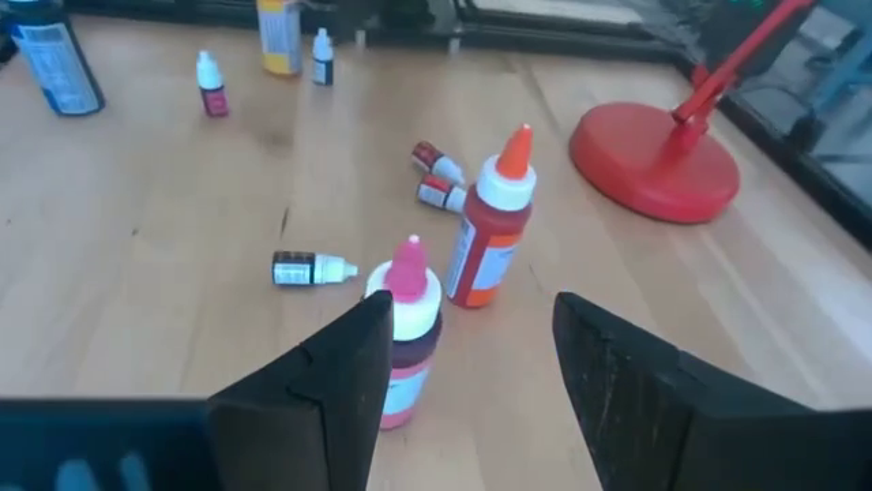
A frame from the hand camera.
If the wrist camera rolled 180 degrees about its lens axis, on which side of the orange-tipped bottle located at <497, 206> would the small dark bottle located at <59, 77> appear, left or right?

right

Should a rope on the small dark bottle located at <59, 77> be pulled leftwards to centre it in the frame?

no

Moving the small dark bottle located at <59, 77> and the pink-tipped bottle located at <403, 274> only sideways so that one eclipses the other as seen from the camera, which gets eclipsed, the pink-tipped bottle located at <403, 274> or the small dark bottle located at <59, 77>?

the small dark bottle

Suppose a person claims the orange-tipped bottle located at <497, 206> is farther from the lens than the pink-tipped bottle located at <403, 274>. Is that person wrong or right?

right

If a waterline drawn on the image rose steadily from its bottom edge, which of the small dark bottle located at <59, 77> or the orange-tipped bottle located at <497, 206> would it reach last?

the small dark bottle

